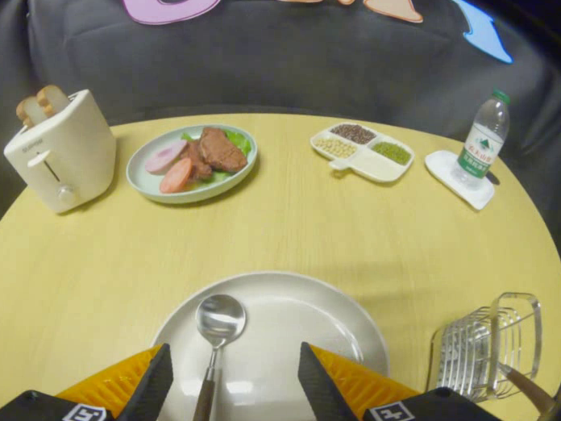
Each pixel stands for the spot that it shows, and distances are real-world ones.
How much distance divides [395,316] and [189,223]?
0.901ft

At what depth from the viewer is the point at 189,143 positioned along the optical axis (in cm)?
42.8

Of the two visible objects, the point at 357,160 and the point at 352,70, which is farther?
the point at 352,70

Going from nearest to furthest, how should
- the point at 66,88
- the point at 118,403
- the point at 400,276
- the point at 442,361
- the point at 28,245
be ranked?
the point at 118,403
the point at 442,361
the point at 400,276
the point at 28,245
the point at 66,88

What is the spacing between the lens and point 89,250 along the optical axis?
0.296 m

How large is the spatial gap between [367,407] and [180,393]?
0.573ft

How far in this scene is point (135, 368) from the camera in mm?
89

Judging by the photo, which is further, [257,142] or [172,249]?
[257,142]

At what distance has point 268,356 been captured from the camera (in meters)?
0.196

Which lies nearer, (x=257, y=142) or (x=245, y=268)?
(x=245, y=268)

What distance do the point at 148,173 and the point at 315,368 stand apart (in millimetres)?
410

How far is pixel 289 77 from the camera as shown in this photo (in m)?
0.557

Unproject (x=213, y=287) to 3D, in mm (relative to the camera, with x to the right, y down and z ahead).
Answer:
(-59, 78, 220)

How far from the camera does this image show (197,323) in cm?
20.6

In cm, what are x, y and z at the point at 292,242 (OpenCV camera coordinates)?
(1.5, 4.1, 30.1)

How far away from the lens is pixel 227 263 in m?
0.280

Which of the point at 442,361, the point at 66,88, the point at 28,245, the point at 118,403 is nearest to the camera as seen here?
the point at 118,403

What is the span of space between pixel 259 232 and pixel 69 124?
323mm

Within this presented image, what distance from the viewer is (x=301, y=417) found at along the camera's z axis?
0.152 m

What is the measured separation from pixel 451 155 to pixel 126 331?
64.0 cm

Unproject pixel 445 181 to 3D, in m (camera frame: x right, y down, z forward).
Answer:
(0.281, -0.068, 0.386)

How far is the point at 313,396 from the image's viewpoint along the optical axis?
0.100 m

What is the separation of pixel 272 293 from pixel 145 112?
0.678 meters
